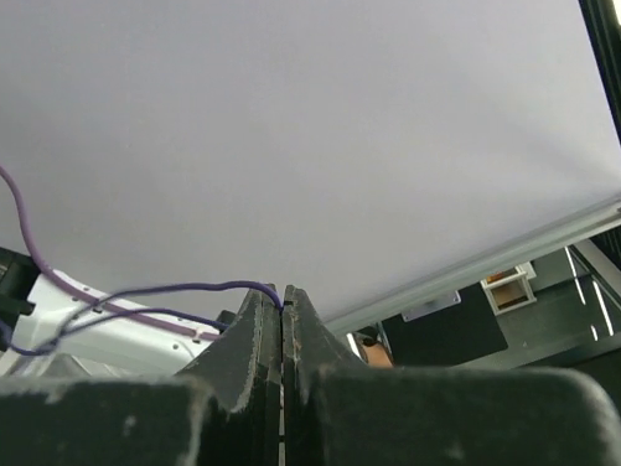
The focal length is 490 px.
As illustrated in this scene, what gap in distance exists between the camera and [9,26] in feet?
2.037

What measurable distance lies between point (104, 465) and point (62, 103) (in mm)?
747

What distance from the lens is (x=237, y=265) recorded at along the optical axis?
790 mm

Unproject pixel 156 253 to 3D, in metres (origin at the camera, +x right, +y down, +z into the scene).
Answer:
(-0.250, 0.033, 0.782)

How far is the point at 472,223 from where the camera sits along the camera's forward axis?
73.8 centimetres

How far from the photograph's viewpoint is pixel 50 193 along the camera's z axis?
0.730 metres

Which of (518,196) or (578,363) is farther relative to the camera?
(578,363)

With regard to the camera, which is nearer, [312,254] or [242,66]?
[242,66]

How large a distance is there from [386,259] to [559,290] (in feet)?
13.870

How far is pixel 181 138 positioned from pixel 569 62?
0.524m

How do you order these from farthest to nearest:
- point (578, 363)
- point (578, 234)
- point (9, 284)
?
point (578, 363) → point (578, 234) → point (9, 284)

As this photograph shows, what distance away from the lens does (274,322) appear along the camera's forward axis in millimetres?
107

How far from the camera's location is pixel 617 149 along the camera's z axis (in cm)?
67.7

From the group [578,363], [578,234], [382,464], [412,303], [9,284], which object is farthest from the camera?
[578,363]

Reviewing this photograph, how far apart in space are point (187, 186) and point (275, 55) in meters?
0.232

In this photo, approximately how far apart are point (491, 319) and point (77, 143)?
733 millimetres

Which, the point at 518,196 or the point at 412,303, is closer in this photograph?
the point at 518,196

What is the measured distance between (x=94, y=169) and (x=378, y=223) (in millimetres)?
434

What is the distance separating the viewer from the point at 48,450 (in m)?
0.030

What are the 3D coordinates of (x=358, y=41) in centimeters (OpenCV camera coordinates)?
(6.1, -24.5, 62.5)

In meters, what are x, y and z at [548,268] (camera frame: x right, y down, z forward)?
(2.136, 0.318, 4.444)

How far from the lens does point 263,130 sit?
68.2 centimetres

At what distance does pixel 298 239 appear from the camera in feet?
2.505
